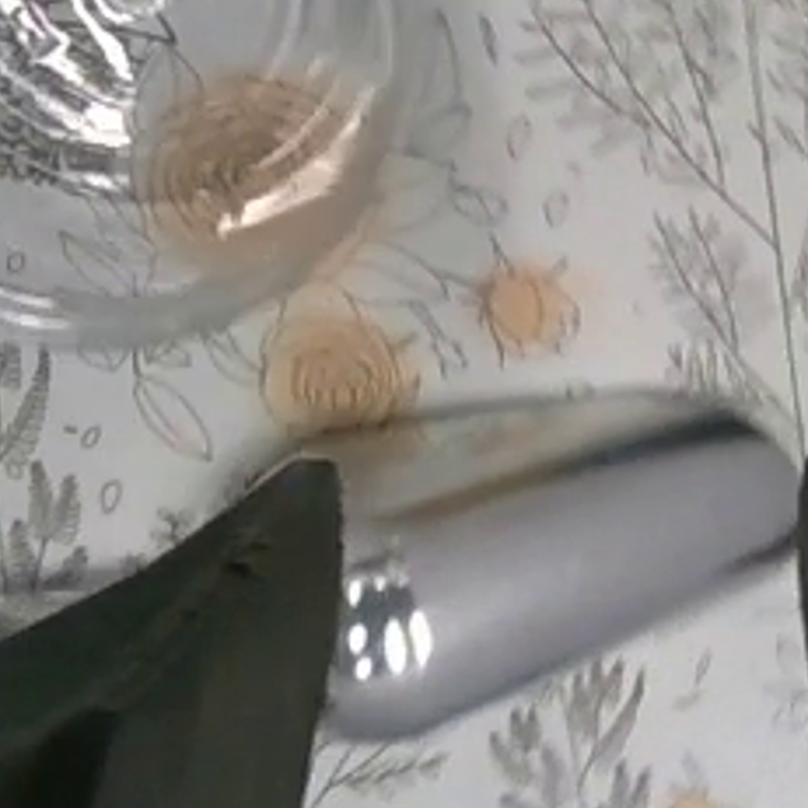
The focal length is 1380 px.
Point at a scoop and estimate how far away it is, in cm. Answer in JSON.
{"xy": [522, 533], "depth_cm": 25.7}
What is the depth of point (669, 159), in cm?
25.7
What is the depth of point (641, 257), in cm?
26.4
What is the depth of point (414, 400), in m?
0.267
